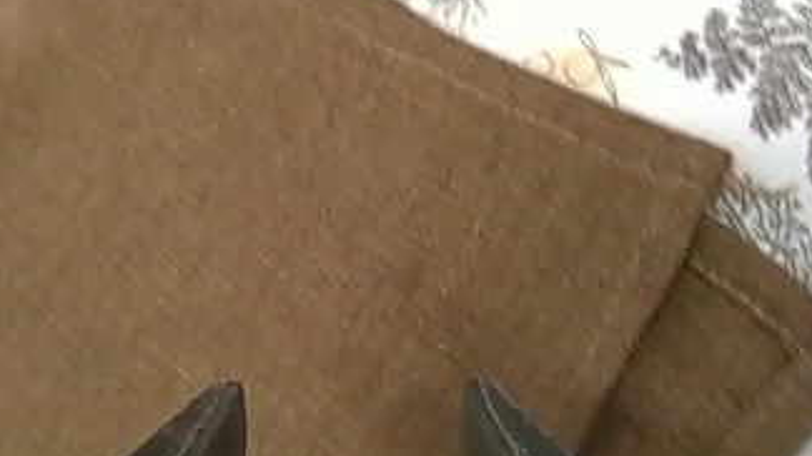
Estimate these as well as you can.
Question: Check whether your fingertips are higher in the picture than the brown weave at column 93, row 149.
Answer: no

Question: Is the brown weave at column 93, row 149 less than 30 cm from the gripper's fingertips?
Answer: yes

